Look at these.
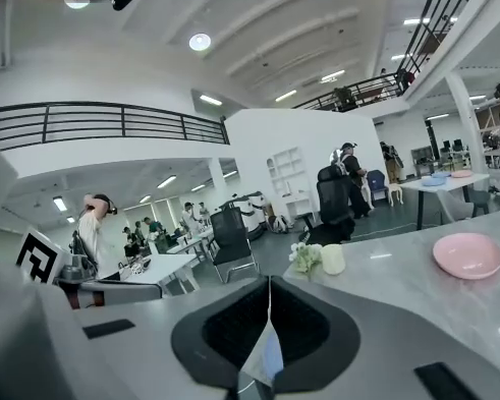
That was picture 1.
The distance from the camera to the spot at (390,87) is 3.2 m.
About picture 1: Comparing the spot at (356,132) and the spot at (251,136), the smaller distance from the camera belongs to the spot at (356,132).
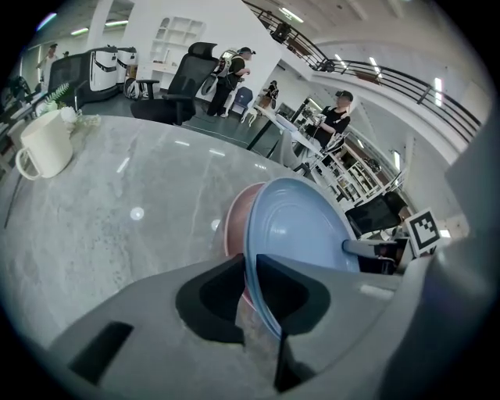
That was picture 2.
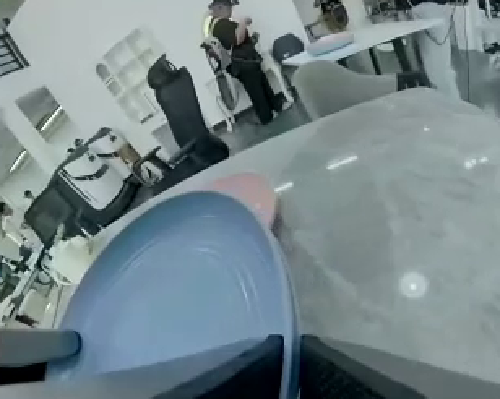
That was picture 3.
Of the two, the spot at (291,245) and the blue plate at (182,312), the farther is the spot at (291,245).
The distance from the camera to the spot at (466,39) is 2.0 m.
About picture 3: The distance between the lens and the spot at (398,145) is 0.3 m.
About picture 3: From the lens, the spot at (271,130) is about 2.8 m away.
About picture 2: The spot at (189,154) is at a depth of 0.2 m.
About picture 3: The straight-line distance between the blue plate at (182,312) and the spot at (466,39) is 3.8 m.
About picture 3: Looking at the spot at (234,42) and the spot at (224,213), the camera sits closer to the spot at (224,213).
